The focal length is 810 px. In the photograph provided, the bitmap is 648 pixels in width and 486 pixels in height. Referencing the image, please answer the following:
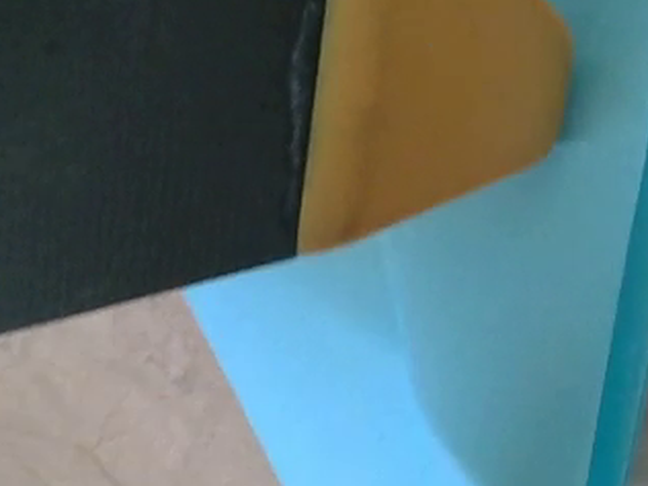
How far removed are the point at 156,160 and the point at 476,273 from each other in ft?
0.20

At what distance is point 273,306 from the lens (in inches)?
5.67

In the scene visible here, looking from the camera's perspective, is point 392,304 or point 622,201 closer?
point 622,201

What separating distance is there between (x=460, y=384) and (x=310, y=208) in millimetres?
59

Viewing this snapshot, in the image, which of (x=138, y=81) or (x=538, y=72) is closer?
(x=138, y=81)

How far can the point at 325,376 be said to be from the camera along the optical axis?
0.454 ft

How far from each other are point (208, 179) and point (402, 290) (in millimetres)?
61

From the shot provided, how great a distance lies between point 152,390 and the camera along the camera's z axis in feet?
0.56

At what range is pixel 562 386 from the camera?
0.11 meters

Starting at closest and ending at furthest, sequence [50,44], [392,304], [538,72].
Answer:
[50,44] → [538,72] → [392,304]

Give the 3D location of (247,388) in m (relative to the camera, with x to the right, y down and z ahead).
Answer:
(-0.015, 0.028, 0.152)

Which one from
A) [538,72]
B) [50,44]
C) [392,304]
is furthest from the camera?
[392,304]

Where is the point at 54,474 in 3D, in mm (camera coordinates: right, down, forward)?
(-71, 61, 203)

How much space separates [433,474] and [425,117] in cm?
6.9

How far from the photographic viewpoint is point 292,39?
0.07 metres

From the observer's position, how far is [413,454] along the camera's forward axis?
0.13 metres

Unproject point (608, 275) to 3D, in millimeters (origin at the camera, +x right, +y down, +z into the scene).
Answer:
(36, 4, 106)

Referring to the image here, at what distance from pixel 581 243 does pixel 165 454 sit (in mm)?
103

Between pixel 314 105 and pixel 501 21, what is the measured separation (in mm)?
25

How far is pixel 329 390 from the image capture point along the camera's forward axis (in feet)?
0.45

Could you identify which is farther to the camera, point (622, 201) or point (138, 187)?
point (622, 201)

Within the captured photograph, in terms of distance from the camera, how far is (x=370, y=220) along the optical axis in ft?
0.25

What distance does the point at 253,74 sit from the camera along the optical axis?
0.07 meters
